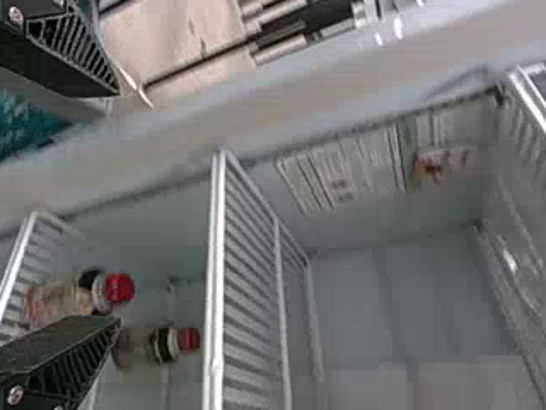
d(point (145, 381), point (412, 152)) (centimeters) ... 56
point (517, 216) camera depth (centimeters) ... 41
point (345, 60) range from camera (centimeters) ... 34
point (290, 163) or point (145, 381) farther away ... point (145, 381)
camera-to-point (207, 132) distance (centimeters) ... 40
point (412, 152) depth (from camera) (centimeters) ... 44
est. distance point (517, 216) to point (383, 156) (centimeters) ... 16
